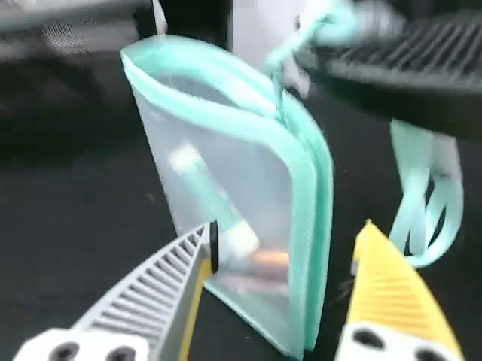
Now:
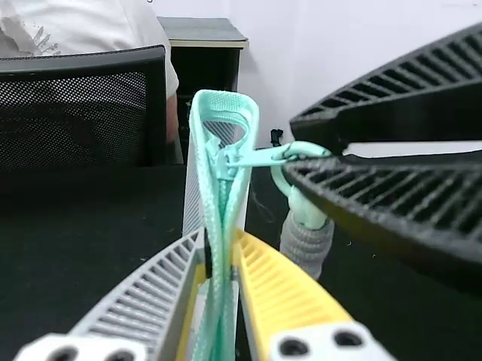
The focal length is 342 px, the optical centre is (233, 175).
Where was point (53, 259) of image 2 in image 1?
[65, 208]
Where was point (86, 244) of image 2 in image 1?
[94, 192]
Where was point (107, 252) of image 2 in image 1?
[114, 199]
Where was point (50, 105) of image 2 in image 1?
[41, 58]
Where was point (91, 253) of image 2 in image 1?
[100, 201]
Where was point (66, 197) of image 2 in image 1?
[69, 150]
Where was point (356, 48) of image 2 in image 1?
out of view
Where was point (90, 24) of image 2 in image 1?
out of view
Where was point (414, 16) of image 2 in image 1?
out of view
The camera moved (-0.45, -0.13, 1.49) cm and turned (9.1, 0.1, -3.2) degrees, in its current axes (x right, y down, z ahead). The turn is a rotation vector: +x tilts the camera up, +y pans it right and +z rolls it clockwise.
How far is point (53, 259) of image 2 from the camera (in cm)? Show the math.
In image 1: (65, 208)
Lens distortion: small
With the camera's turn undone = (65, 208) rotated by (-9.1, -0.1, 3.2) degrees = (57, 254)
Parallax in y = 254 - 259 = -5 px, too small to triangulate
Estimated depth ~ 34.3 cm
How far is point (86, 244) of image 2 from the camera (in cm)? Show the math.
In image 1: (94, 192)
Lens distortion: small
With the camera's turn undone = (94, 192) rotated by (-9.1, -0.1, 3.2) degrees = (88, 239)
Parallax in y = 239 - 244 = -5 px, too small to triangulate
Estimated depth ~ 36.4 cm
